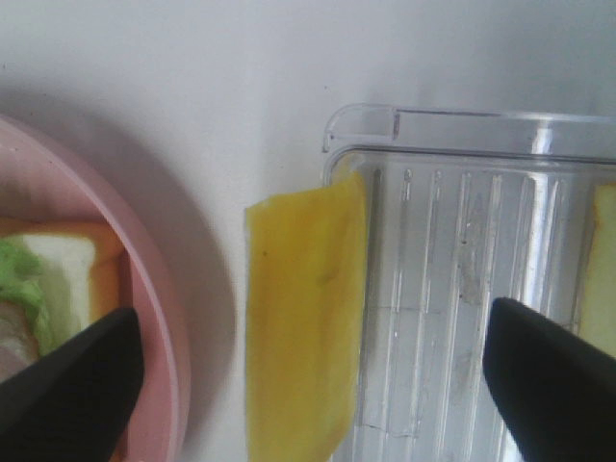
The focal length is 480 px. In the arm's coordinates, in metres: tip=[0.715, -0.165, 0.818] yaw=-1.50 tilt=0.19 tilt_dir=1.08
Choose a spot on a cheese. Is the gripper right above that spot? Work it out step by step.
Cheese: pixel (304, 319)
Where the gripper would land: (314, 316)
Offset right in the picture ≈ -0.003 m
Offset up in the picture ≈ -0.001 m
Picture right, in the arm's axes = (cos(yaw), sin(yaw)) = (cos(-1.50), sin(-1.50)) = (0.071, -0.997)
Picture up, in the arm's axes = (-sin(yaw), cos(yaw)) = (0.997, 0.071)
Move = offset right · picture right + offset up · picture up = -0.003 · (0.071, -0.997) + (-0.001) · (0.997, 0.071) = (-0.001, 0.003) m
New position = tip + move = (0.715, -0.165) + (-0.001, 0.003) = (0.714, -0.162) m
Length of the move = √((-0.001)² + 0.003²) = 0.003 m
Lined up (within 0.02 m)? 0.003 < 0.02, so yes
